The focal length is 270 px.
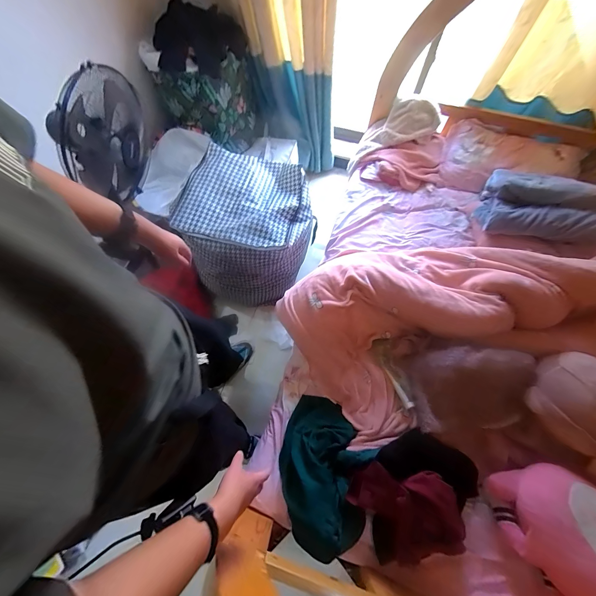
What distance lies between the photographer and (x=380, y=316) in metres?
1.04

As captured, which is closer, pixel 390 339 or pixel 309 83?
pixel 390 339

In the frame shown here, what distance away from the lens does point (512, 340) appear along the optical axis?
96.3cm

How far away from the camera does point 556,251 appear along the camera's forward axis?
1.11 meters

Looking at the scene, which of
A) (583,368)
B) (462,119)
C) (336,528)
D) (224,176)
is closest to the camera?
(336,528)

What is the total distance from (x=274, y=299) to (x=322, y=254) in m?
1.38

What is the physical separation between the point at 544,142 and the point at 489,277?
0.88m

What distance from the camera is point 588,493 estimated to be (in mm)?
787

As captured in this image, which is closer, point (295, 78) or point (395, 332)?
point (395, 332)

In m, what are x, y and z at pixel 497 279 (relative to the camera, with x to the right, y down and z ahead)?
(0.715, -0.065, 0.981)

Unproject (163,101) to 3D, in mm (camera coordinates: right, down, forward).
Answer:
(-661, -970, 1353)

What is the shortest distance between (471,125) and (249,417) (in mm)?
1815

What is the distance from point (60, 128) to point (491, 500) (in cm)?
161.8

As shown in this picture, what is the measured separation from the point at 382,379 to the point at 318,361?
23.4 centimetres

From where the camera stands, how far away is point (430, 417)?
880mm

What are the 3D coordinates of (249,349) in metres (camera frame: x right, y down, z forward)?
(-0.253, 0.270, 1.427)

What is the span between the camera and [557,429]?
0.85 meters

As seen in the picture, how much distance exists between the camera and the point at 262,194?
121.5cm

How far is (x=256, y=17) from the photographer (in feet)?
4.16

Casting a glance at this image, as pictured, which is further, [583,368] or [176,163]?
[176,163]

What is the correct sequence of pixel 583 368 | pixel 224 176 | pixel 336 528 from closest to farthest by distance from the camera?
pixel 336 528 → pixel 583 368 → pixel 224 176

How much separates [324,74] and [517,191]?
1.08 m

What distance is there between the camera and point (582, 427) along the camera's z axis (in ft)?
2.71
